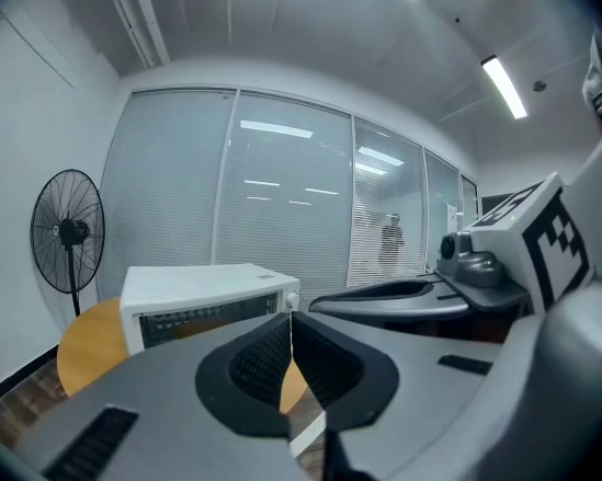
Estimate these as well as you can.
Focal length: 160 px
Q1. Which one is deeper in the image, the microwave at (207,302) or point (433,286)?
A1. I think the microwave at (207,302).

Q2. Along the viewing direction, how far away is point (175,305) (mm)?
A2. The depth is 225 mm.

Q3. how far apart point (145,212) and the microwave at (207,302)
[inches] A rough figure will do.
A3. 46 in or so.

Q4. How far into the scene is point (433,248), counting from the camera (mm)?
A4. 1724 mm, roughly.

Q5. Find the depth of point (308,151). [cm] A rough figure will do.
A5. Its depth is about 122 cm.

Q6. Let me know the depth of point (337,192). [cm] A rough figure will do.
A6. Estimated at 131 cm.

